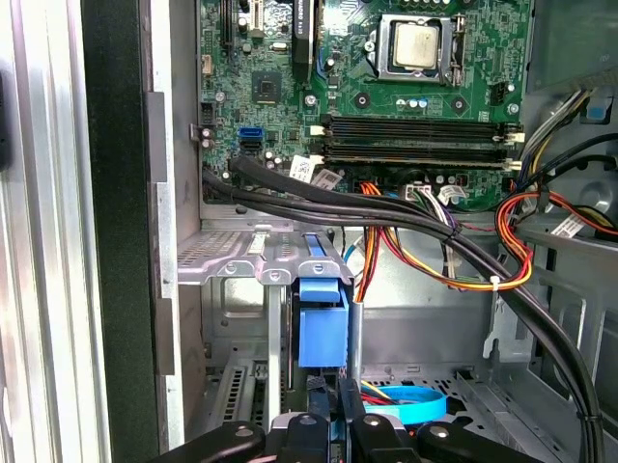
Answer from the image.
is the point at [268, 281] behind the point at [389, 279] depth-wise
Reply YES or NO. Answer: NO
From the camera, how far is the metal drive cage at [236, 259], in inches? Answer: 6.2 inches
Who's closer to the camera, the point at [547, 289] or the point at [210, 259]? Answer: The point at [210, 259]
What's the range from the camera to the point at [491, 277], in inches? Answer: 8.9 inches
How far from the camera would you say the point at [286, 310] is, in inches? Answer: 6.6 inches
